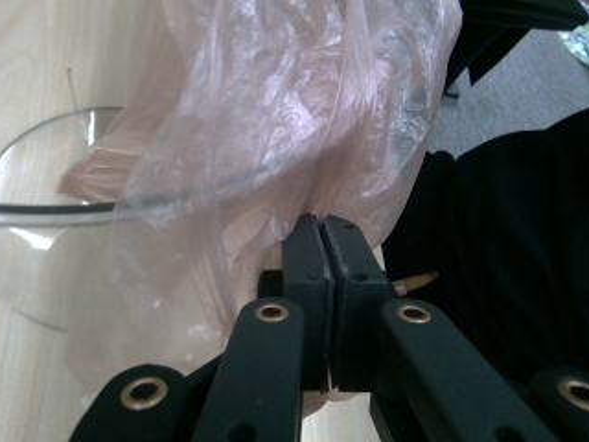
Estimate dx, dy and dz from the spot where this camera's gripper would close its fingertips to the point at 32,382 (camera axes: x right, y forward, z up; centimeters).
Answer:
(-12.6, 6.4, -6.6)

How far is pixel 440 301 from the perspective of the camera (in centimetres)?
36.1

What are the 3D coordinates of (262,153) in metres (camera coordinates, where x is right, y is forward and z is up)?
(-0.008, 0.104, 0.017)

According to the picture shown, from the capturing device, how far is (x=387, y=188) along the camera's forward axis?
136mm

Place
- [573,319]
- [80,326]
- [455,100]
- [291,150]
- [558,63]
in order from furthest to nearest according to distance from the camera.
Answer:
[558,63] > [455,100] > [573,319] > [80,326] > [291,150]

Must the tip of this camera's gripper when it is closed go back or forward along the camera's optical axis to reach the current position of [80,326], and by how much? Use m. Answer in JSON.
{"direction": "forward", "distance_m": 0.075}

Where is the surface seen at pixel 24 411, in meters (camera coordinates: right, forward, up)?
(-0.120, 0.172, -0.084)

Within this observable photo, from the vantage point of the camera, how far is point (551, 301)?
293 millimetres

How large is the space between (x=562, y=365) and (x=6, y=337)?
1.137 ft

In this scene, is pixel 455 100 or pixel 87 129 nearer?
pixel 87 129

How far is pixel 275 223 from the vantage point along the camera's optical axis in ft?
0.38

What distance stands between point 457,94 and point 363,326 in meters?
1.57

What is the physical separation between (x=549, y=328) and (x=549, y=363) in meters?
0.03

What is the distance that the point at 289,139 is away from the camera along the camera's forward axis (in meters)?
0.10

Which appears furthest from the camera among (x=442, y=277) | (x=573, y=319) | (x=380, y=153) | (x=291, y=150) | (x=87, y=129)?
(x=442, y=277)

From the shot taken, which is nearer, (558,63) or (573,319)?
(573,319)

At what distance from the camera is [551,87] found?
168.7 centimetres

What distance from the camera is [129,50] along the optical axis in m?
0.28

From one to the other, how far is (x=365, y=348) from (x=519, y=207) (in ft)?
0.99

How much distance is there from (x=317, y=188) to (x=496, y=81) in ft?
5.67

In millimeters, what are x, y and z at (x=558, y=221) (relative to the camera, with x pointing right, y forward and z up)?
(200, 307, -1)

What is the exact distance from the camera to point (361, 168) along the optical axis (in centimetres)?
12.8

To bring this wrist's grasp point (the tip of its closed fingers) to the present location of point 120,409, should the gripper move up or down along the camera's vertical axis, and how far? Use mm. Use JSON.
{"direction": "down", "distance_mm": 18}

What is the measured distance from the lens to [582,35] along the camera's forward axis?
6.191ft

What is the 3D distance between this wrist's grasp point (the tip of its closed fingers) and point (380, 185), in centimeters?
3.6

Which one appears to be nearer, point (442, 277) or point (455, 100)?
point (442, 277)
